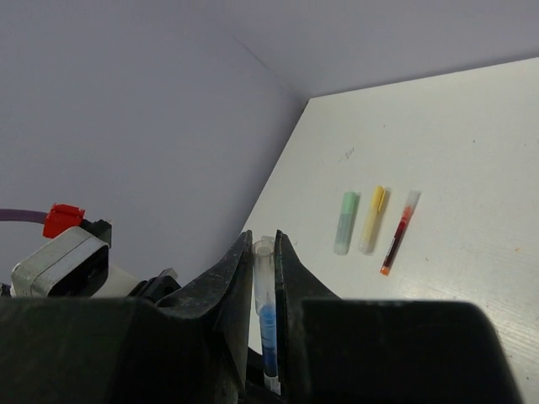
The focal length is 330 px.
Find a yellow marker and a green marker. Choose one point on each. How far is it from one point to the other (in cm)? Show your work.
Yellow marker: pixel (376, 202), depth ≈ 55.5 cm
Green marker: pixel (350, 198), depth ≈ 60.7 cm
Difference across the image ≈ 3.3 cm
Depth difference = 60.7 - 55.5 = 5.2 cm
Total distance = √(difference across the image² + depth difference²) = √(3.3² + 5.2²) = 6.2 cm
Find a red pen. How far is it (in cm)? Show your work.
Location: (413, 199)
Edges: (384, 275), (415, 191)
Size in the image = √((415 - 384)² + (275 - 191)²) = 90 px
True size ≈ 14.2 cm
Distance from the camera = focal length × true size / size in the image = 330 × 14.2 / 90 = 52.1 cm
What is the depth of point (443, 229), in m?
0.465
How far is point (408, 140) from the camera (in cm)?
58.6
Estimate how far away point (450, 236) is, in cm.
45.3
